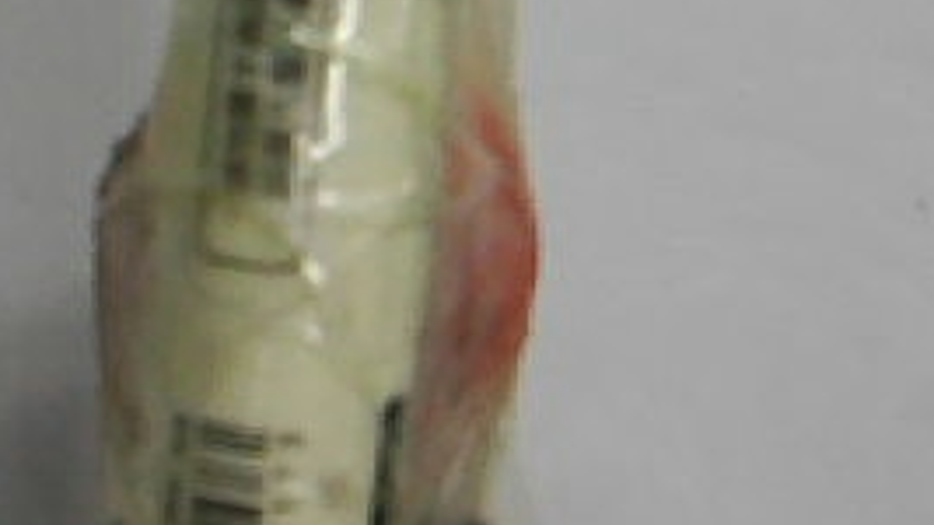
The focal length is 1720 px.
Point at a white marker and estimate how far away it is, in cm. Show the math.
Location: (278, 190)
Edges: (104, 251), (427, 292)
Apparent size = sqrt((427 - 104)^2 + (292 - 251)^2) = 326 px
Physical size ≈ 1.8 cm
Distance = focal length * physical size / apparent size = 1720 * 1.8 / 326 = 9.5 cm
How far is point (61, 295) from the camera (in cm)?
16.0
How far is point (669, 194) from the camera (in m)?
0.173
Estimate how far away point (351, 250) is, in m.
0.088
